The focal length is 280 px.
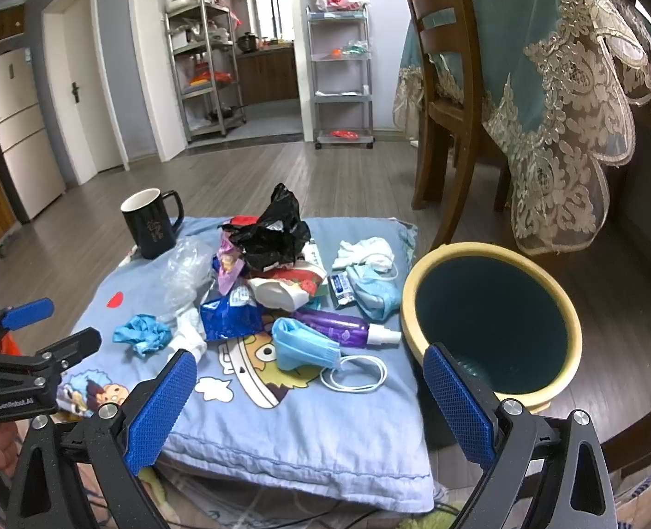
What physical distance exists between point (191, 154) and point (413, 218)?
1.722 m

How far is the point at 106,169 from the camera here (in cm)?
210.4

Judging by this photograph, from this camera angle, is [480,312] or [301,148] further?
[301,148]

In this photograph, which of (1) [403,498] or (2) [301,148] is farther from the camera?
(2) [301,148]

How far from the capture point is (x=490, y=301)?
1.360 feet

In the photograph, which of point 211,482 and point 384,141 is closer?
point 211,482

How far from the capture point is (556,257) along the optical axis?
323 millimetres

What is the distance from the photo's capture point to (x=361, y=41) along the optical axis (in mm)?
1186

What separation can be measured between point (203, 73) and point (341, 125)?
4.594 feet

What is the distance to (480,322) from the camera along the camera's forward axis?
1.457ft

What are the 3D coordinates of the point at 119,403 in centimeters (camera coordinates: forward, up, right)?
(23.4, -15.9, -23.5)

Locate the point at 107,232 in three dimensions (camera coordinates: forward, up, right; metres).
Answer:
(1.066, 0.160, -1.045)

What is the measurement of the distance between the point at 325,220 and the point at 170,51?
2308mm

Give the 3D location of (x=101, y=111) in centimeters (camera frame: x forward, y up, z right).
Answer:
(170.8, 142.9, -202.9)

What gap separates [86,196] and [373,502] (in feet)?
8.184

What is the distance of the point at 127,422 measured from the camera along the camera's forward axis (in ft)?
0.197

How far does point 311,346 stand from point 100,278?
97.9 cm

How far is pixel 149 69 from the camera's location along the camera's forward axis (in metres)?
1.400

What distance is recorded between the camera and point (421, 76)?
742 millimetres

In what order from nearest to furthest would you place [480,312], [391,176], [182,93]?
[480,312]
[391,176]
[182,93]

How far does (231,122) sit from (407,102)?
1949 mm

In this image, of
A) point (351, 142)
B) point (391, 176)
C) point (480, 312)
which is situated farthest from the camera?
point (351, 142)

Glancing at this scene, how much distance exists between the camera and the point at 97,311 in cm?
35.9
